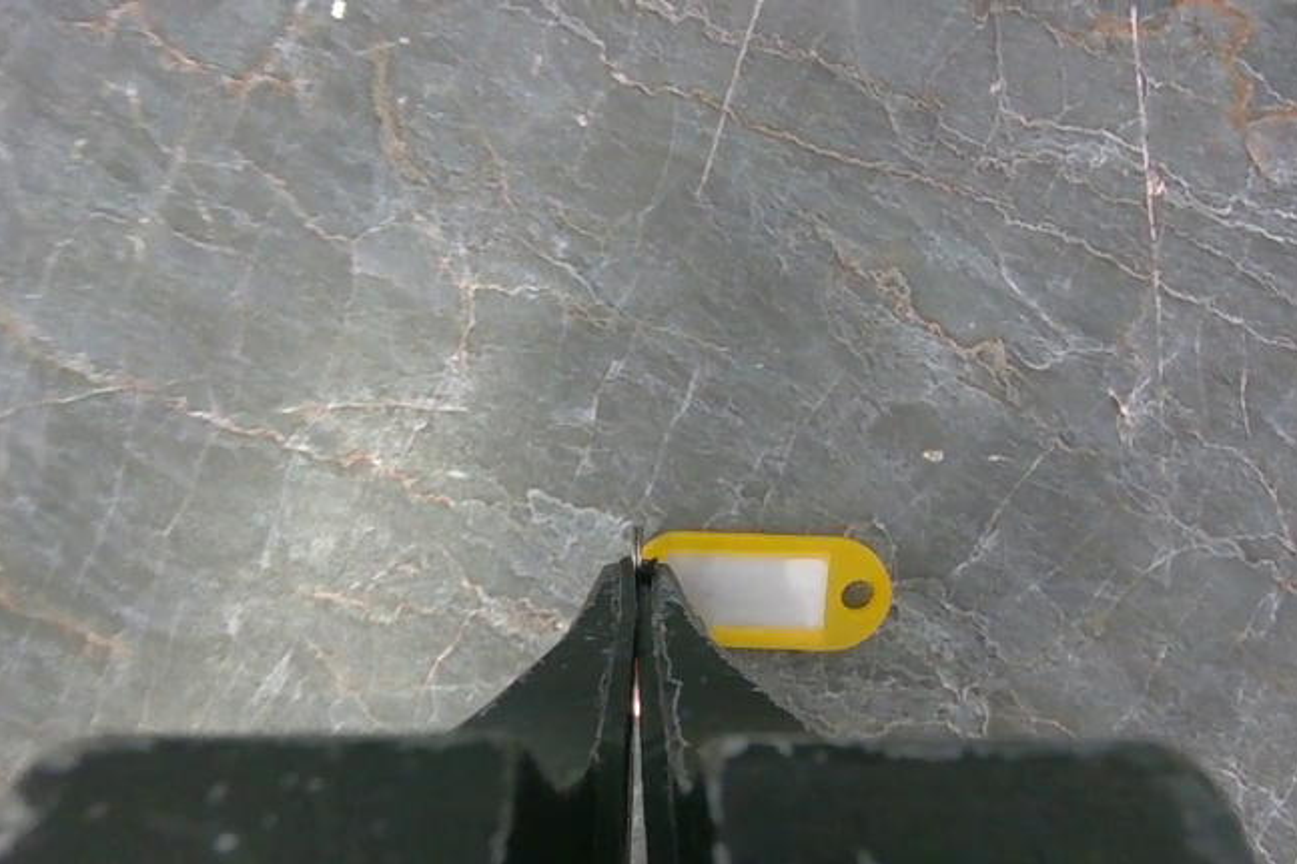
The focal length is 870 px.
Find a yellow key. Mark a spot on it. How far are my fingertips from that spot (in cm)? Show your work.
Where the fingertips would meet: at (638, 581), depth ≈ 15.0 cm
Yellow key: at (790, 592), depth ≈ 16.0 cm
Ahead = object depth - fingertip depth = 16.0 - 15.0 = 1.0 cm
Right of the fingertips ≈ 2.8 cm
Down from the fingertips ≈ 0.3 cm
Distance = sqrt(ahead^2 + right^2 + down^2) = sqrt(1.0^2 + 2.8^2 + 0.3^2) = 3.0 cm
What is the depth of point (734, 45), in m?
0.170
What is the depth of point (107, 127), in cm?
17.2
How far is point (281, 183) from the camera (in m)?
0.170
